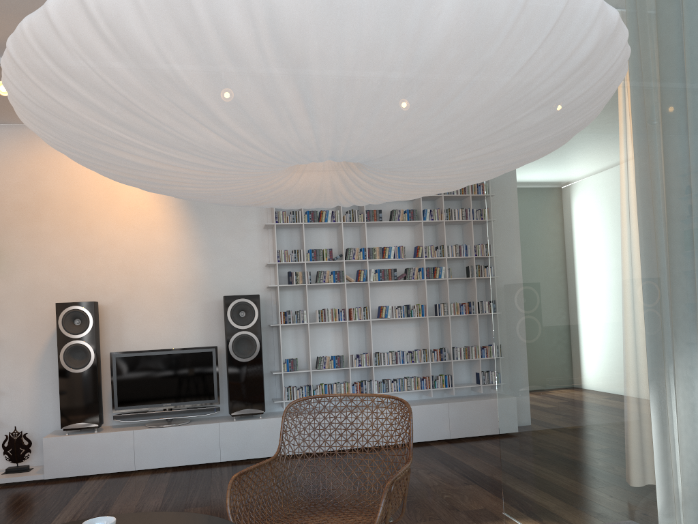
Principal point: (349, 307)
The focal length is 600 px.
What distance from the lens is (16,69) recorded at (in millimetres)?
1149

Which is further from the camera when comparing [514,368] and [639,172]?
[514,368]

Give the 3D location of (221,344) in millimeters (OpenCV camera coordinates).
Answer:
(-1081, 319, 5124)

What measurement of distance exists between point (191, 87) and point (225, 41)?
5.1 inches

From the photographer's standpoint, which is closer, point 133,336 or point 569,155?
point 569,155

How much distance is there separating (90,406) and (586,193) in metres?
3.84

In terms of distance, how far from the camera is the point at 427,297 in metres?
5.29

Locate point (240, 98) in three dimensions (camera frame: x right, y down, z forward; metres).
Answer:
(-0.19, -0.37, 1.06)

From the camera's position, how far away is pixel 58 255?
16.0ft

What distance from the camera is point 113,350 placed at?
4937 millimetres

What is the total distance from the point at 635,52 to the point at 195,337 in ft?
12.9

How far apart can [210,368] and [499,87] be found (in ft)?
13.6

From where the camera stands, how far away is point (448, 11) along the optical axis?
3.08 ft

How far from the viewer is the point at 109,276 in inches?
195

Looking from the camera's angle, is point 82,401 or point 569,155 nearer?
point 569,155

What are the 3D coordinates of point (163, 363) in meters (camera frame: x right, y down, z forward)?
(-1.48, 0.45, 4.84)

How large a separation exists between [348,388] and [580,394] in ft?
9.26

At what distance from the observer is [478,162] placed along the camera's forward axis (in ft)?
4.88

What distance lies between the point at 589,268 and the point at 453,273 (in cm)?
320

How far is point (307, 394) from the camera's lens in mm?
5053

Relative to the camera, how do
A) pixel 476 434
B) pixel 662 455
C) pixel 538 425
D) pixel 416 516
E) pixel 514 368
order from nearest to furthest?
pixel 662 455, pixel 538 425, pixel 514 368, pixel 416 516, pixel 476 434

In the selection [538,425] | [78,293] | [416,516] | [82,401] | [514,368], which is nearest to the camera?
[538,425]

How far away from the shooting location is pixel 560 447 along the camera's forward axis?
2.67 m
